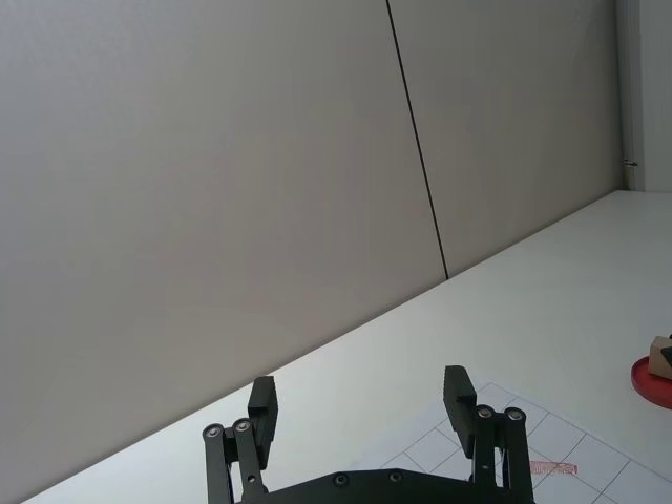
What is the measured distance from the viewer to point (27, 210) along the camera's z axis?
0.38 m

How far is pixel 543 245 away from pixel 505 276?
0.390 ft

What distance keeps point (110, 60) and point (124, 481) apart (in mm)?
410

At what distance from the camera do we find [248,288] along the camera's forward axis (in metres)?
0.49

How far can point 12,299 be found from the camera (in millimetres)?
388

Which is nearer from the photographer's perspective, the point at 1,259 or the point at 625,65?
the point at 1,259

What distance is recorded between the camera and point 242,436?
155mm

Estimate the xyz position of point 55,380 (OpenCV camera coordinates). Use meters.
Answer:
(-0.286, 0.136, 0.414)

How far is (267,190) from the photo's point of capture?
487 mm

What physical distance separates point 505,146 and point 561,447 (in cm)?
46.5

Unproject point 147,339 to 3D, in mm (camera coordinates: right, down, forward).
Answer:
(-208, 103, 449)

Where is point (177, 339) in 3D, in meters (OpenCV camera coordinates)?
(-0.180, 0.106, 0.465)

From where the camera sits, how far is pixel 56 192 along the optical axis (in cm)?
39.1

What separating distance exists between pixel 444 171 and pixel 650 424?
1.266 feet

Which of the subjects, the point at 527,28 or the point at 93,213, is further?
the point at 527,28

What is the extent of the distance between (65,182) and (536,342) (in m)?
0.51

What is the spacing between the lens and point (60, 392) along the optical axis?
41.7cm

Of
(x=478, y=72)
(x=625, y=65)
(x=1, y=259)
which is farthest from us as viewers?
(x=625, y=65)

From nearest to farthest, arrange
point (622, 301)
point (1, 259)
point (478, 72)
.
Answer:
point (1, 259) → point (622, 301) → point (478, 72)

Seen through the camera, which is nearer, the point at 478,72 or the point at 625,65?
the point at 478,72

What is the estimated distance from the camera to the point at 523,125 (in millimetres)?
663

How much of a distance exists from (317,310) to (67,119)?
343 millimetres

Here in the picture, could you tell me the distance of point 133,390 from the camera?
450 millimetres
